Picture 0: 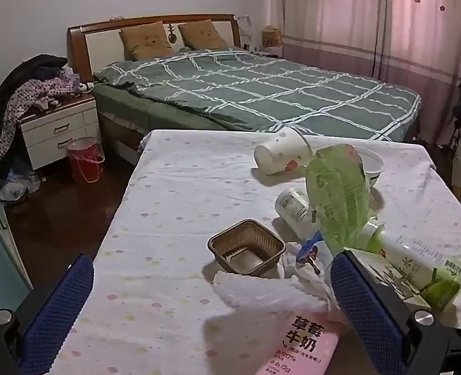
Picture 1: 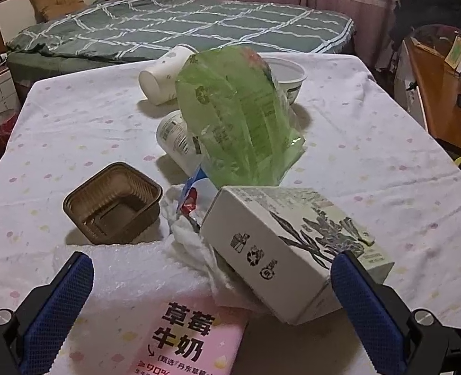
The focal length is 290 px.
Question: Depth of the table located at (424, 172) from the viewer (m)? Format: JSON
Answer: {"result_m": 0.30}

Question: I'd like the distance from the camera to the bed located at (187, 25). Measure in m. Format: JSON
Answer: {"result_m": 1.47}

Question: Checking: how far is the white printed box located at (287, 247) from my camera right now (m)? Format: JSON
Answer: {"result_m": 0.13}

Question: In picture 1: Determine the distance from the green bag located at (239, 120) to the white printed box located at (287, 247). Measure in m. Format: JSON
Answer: {"result_m": 0.14}

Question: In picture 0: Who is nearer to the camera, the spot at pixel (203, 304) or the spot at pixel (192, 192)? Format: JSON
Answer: {"result": "spot at pixel (203, 304)"}

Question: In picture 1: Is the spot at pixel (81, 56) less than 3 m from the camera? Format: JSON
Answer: {"result": true}

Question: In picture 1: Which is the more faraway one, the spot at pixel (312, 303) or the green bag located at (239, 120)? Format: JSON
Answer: {"result": "green bag located at (239, 120)"}

